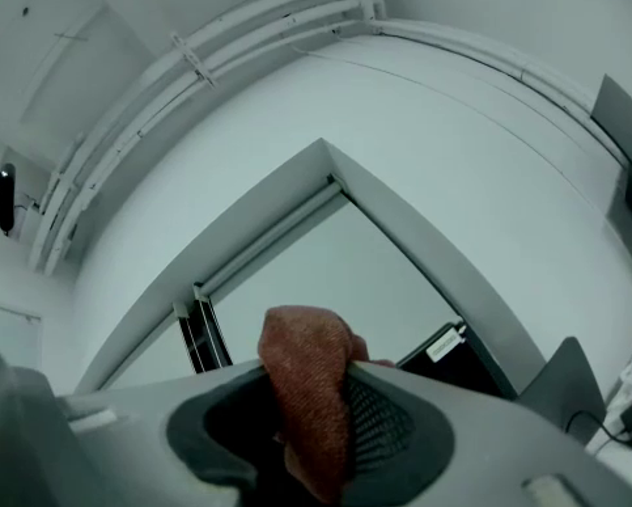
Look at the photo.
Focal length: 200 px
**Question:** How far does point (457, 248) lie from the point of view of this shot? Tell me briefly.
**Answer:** About 0.364 meters from the camera.

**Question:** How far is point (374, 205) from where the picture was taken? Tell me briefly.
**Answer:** 0.614 meters or so.

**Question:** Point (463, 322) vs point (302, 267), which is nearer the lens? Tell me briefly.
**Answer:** Point (463, 322) is closer.

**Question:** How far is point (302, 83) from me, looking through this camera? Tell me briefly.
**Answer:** Somewhere near 0.865 meters.

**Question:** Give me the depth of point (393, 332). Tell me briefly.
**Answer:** It's 0.527 meters away.

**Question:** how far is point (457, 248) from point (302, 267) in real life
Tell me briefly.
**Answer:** Straight line: 0.475 meters.

